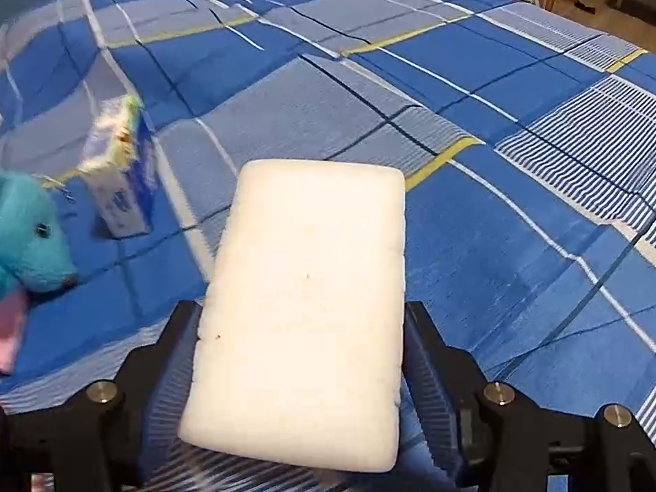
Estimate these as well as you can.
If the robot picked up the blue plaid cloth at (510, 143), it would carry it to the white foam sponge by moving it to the left in the frame.
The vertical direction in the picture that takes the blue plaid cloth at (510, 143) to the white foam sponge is down.
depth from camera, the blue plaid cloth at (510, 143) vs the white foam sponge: farther
